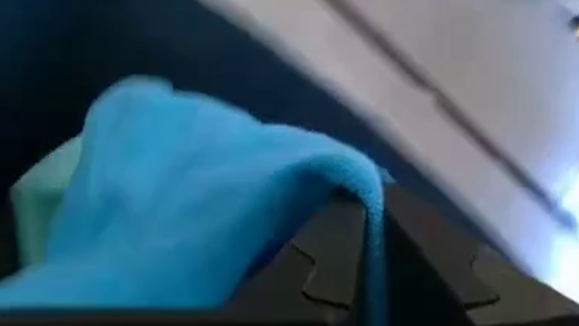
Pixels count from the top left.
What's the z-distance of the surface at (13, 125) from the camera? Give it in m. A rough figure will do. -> 0.37 m
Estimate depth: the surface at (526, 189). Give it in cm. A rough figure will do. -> 201 cm
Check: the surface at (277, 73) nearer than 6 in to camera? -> no
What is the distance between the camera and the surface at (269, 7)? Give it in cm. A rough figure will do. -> 173 cm
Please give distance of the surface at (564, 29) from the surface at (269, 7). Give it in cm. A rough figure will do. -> 172 cm
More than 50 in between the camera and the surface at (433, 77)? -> yes
